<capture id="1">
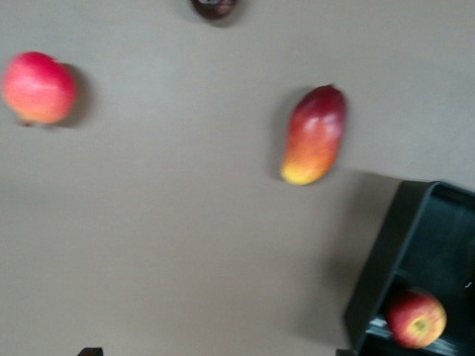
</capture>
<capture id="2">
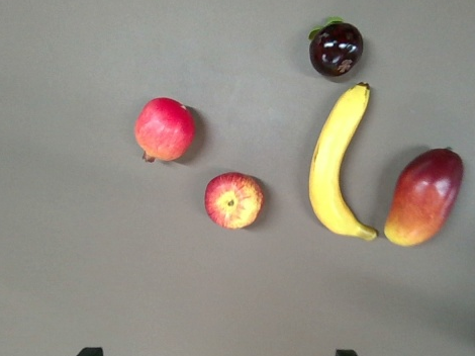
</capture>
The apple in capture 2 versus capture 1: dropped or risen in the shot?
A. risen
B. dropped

A

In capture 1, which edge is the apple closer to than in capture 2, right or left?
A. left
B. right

B

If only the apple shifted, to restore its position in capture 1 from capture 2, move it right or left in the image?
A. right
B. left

A

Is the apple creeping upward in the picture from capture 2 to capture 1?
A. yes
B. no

B

